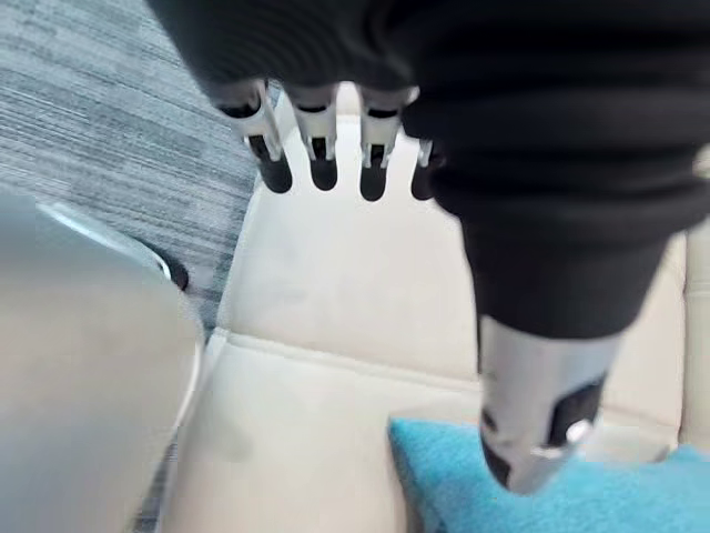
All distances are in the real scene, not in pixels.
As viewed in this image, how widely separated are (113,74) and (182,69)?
101mm

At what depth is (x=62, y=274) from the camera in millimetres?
169

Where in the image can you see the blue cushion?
(534, 502)

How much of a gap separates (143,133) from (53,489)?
53.9cm

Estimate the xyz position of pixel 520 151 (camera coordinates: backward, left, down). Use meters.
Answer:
(-0.046, -0.021, -0.017)

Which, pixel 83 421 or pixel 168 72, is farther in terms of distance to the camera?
pixel 168 72

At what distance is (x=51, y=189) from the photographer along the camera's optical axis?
1.551 feet

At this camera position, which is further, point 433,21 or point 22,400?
point 22,400

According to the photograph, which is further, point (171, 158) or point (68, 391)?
point (171, 158)

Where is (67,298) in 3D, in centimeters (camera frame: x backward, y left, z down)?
(-16.6, 14.7, 1.1)

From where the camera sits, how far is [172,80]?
55.2cm

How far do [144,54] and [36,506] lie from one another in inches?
25.44

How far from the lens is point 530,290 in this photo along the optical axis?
4.8cm

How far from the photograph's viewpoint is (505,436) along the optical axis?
7.0cm

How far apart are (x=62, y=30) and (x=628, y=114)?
766mm

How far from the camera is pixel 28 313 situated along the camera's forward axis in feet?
0.506

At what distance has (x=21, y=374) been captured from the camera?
14.5 centimetres

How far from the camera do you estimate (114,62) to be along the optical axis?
52.3 centimetres
